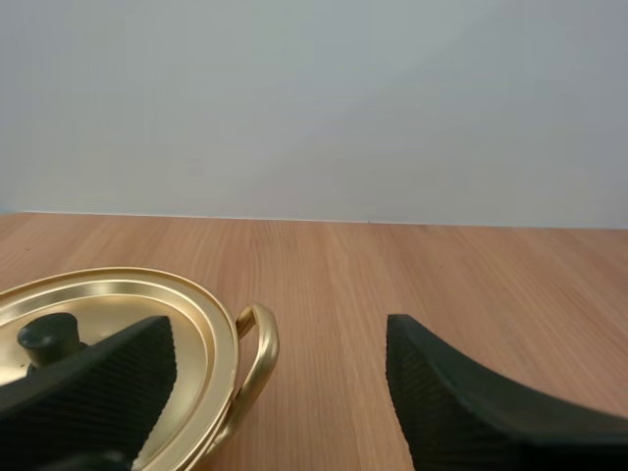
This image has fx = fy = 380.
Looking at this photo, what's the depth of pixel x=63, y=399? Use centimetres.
The depth is 7.1 centimetres.
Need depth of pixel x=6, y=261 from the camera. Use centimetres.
Pixel x=6, y=261 sits about 38.2 centimetres away.
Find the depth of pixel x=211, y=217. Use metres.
0.492 metres, roughly.
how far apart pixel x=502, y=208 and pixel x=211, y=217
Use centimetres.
Straight line: 39.0 centimetres.
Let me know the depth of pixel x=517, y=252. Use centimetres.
Estimated at 47.1 centimetres.
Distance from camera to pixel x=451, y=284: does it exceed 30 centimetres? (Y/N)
Y
